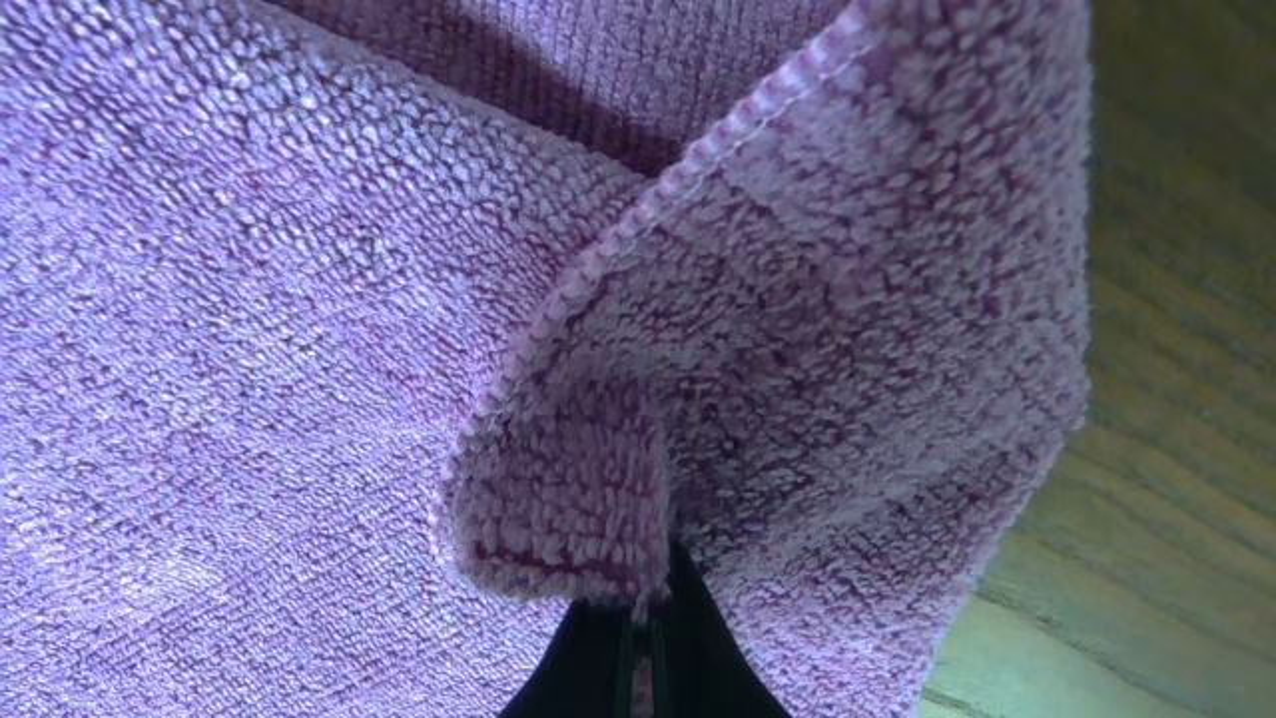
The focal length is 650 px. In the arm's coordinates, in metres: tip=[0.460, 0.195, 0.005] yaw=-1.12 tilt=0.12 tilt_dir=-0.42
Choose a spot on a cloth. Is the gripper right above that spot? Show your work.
Cloth: pixel (579, 479)
Spot straight below the gripper: (623, 539)
Offset right in the picture ≈ -0.007 m
Offset up in the picture ≈ 0.021 m
Picture right, in the arm's axes = (cos(yaw), sin(yaw)) = (cos(-1.12), sin(-1.12)) = (0.436, -0.900)
Picture up, in the arm's axes = (-sin(yaw), cos(yaw)) = (0.900, 0.436)
Move = offset right * picture right + offset up * picture up = -0.007 * (0.436, -0.900) + 0.021 * (0.900, 0.436) = (0.016, 0.015) m
Target = tip + move = (0.460, 0.195) + (0.016, 0.015) = (0.476, 0.210) m
Length of the move = sqrt(0.016^2 + 0.015^2) = 0.022 m
Lined up (within 0.02 m)? 0.022 >= 0.02, so no
